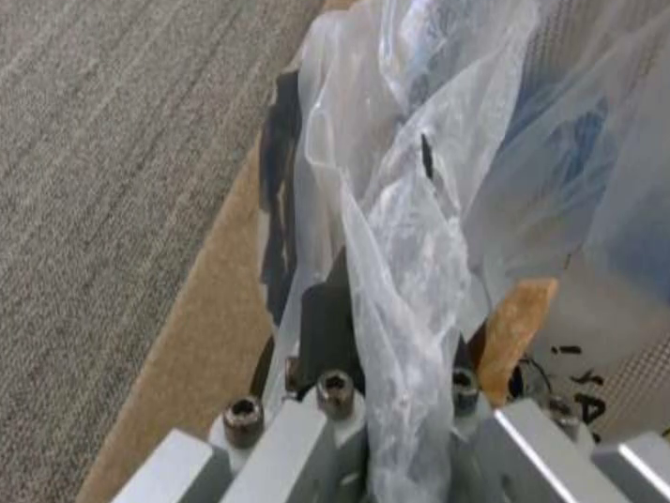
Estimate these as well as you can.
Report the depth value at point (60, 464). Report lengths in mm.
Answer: around 341 millimetres
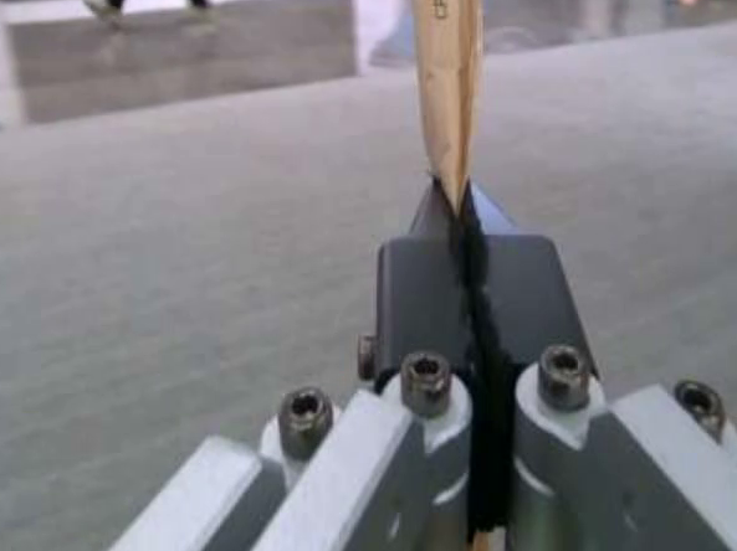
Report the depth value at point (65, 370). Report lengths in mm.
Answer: around 1023 millimetres
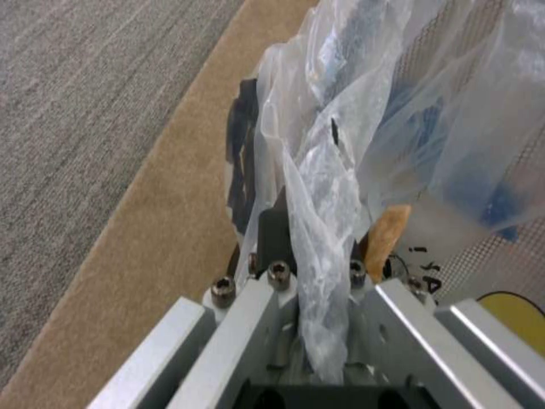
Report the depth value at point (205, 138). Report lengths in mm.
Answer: around 482 millimetres
